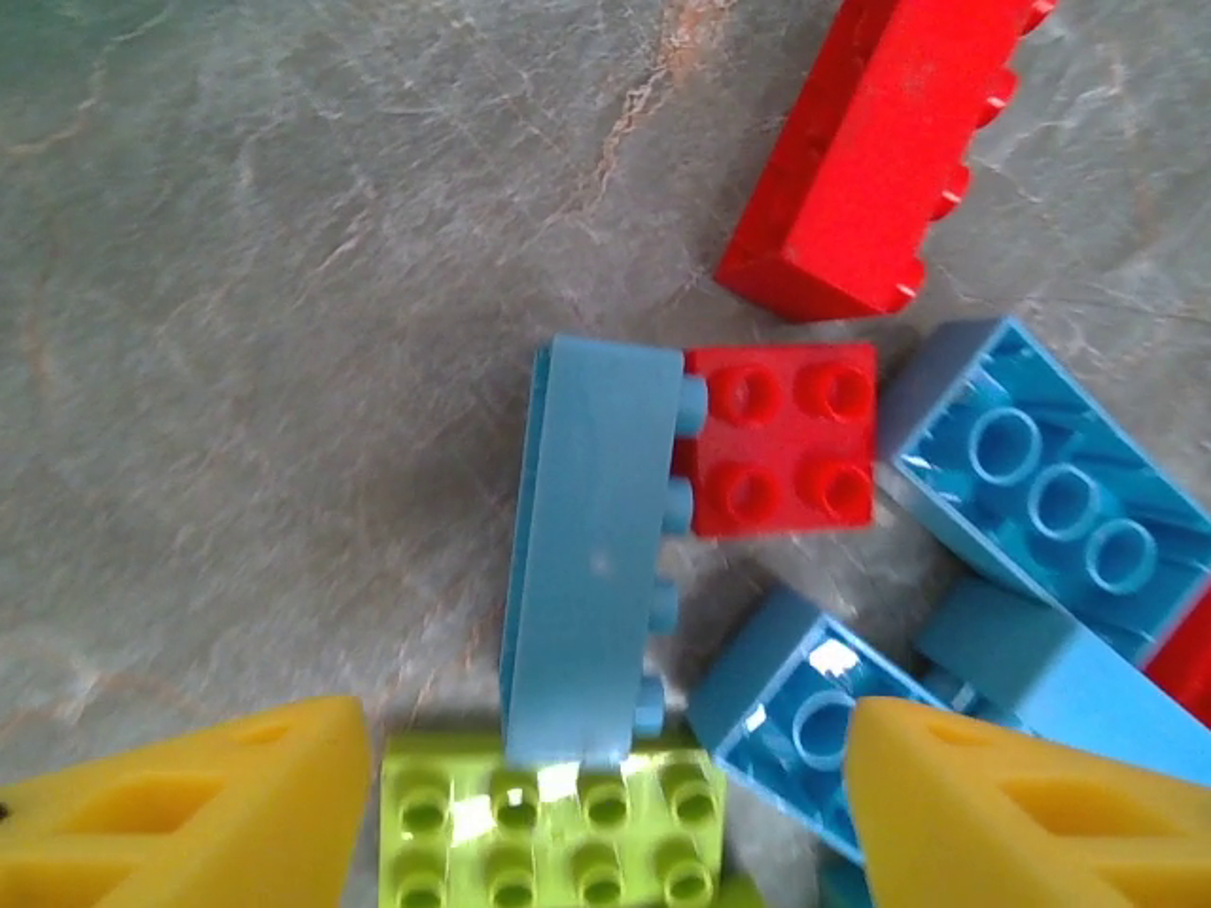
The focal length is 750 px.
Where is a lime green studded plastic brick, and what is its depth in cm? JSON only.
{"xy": [481, 833], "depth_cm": 13.4}
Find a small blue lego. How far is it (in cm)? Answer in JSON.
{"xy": [771, 708], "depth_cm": 13.0}
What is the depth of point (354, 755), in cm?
8.6
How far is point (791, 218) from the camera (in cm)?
10.8
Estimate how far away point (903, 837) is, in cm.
7.5
